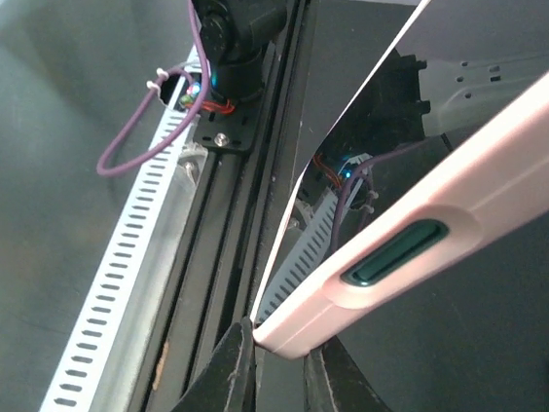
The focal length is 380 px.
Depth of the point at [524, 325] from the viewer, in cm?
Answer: 33.9
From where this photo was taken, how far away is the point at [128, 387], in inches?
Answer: 12.2
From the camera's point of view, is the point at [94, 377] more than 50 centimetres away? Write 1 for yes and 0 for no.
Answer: 0
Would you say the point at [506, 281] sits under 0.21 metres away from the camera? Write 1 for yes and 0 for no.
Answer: 0
